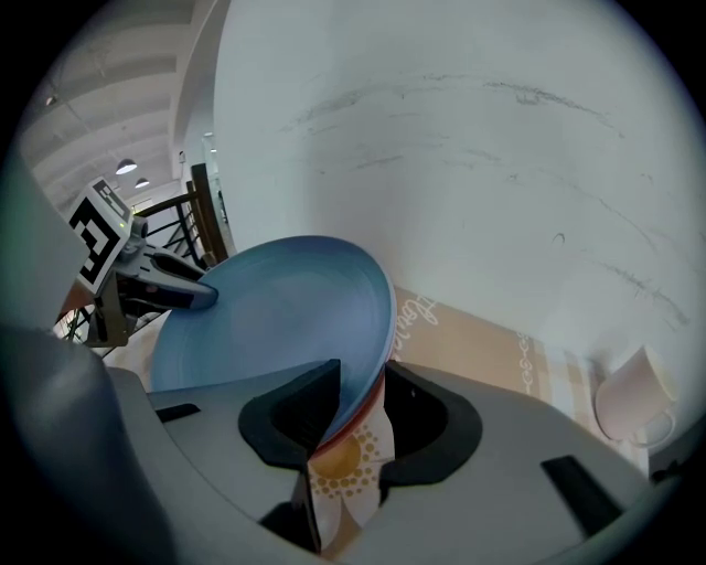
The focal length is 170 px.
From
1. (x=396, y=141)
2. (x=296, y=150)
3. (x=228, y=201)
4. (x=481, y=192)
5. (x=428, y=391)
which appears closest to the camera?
(x=428, y=391)

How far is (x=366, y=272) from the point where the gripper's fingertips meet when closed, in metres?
0.078

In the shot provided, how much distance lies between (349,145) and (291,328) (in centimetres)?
25.7

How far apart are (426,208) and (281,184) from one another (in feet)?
1.039

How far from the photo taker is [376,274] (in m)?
0.146

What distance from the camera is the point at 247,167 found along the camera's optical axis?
14.90 inches

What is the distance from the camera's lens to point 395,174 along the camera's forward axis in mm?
193

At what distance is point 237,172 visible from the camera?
427 mm

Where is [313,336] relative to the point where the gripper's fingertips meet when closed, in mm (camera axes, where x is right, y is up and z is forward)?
(-35, 1, 41)

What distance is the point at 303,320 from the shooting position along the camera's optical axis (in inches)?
6.16

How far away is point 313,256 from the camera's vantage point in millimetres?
189

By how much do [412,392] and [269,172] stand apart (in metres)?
0.475

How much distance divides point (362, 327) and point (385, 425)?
8.5 cm

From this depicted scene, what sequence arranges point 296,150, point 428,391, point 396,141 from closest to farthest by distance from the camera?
1. point 428,391
2. point 396,141
3. point 296,150

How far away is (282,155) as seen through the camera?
0.285 meters

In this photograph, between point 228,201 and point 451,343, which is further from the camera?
point 228,201

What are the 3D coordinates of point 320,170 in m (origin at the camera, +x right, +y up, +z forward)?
(-0.067, 0.190, 0.254)

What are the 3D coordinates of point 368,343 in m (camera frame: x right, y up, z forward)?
(0.008, -0.051, 0.128)

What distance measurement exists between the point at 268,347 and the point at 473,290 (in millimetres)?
253

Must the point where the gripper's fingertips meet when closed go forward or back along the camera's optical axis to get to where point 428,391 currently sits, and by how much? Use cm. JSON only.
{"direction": "back", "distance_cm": 4.4}

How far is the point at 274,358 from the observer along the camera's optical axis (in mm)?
140

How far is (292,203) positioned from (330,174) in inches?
5.06

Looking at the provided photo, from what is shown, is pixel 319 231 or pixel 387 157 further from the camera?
pixel 319 231

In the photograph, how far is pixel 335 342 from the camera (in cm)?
13.9

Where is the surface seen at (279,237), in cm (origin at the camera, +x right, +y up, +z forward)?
(-21.8, 11.6, 42.2)

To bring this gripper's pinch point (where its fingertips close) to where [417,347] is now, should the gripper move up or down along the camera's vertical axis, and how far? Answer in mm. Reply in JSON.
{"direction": "down", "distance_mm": 21}

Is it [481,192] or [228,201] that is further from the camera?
[228,201]
